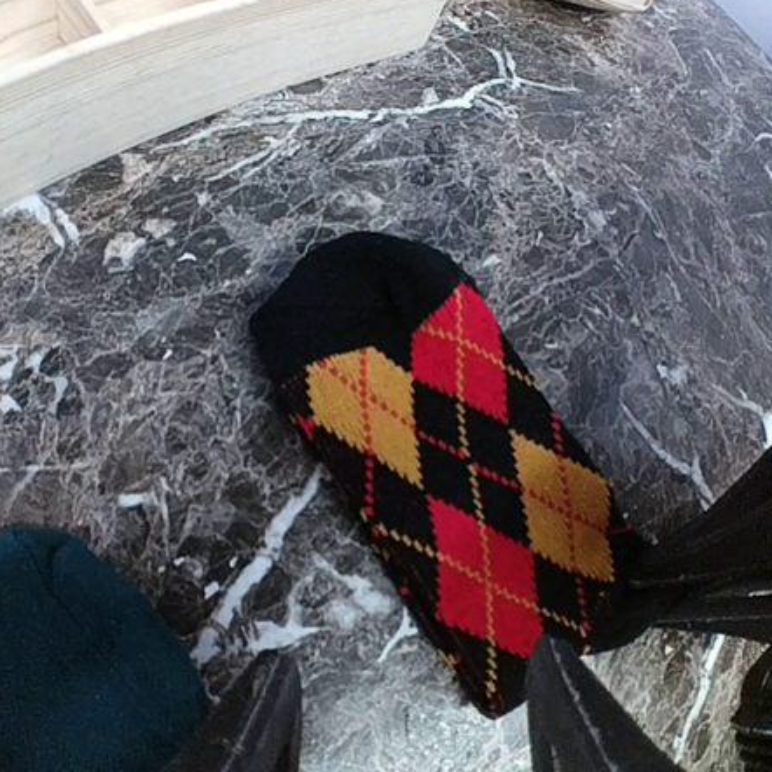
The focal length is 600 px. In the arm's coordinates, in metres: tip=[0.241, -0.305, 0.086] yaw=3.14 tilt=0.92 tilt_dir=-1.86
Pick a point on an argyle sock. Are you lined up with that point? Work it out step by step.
Argyle sock: at (482, 505)
Going straight down, the gripper lands at: (319, 650)
Offset right in the image ≈ 0.047 m
Offset up in the image ≈ 0.043 m
Image right, in the arm's axes = (cos(yaw), sin(yaw)) = (cos(3.14), sin(3.14)) = (-1.000, 0.002)
Image up, in the arm's axes = (-sin(yaw), cos(yaw)) = (-0.002, -1.000)
Move = offset right * image right + offset up * image up = 0.047 * (-1.000, 0.002) + 0.043 * (-0.002, -1.000) = (-0.047, -0.043) m
Target = tip + move = (0.241, -0.305) + (-0.047, -0.043) = (0.194, -0.348) m
Distance to move = sqrt((-0.047)^2 + (-0.043)^2) = 0.064 m
Lined up (within 0.02 m)? 0.064 >= 0.02, so no
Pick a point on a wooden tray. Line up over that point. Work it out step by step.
Wooden tray: at (2, 37)
Going straight down, the gripper lands at: (319, 650)
Offset right in the image ≈ -0.150 m
Offset up in the image ≈ 0.204 m
Image right, in the arm's axes = (cos(yaw), sin(yaw)) = (cos(3.14), sin(3.14)) = (-1.000, 0.002)
Image up, in the arm's axes = (-sin(yaw), cos(yaw)) = (-0.002, -1.000)
Move = offset right * image right + offset up * image up = -0.150 * (-1.000, 0.002) + 0.204 * (-0.002, -1.000) = (0.150, -0.204) m
Target = tip + move = (0.241, -0.305) + (0.150, -0.204) = (0.391, -0.509) m
Distance to move = sqrt(0.150^2 + (-0.204)^2) = 0.253 m
Lined up before the move (within 0.02 m)? 0.253 >= 0.02, so no
